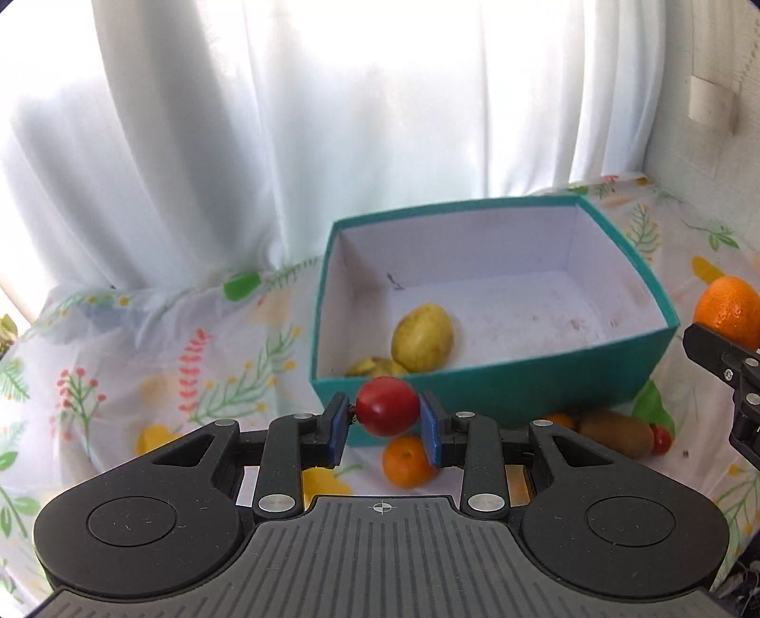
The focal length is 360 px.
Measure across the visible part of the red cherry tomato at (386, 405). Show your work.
Actual size ≈ 2.5 cm
Opposite edges: (386, 376), (386, 436)
Size in the image = 436 − 376 = 60 px
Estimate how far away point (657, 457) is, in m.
0.230
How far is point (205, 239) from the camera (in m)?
0.431
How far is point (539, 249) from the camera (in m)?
0.396
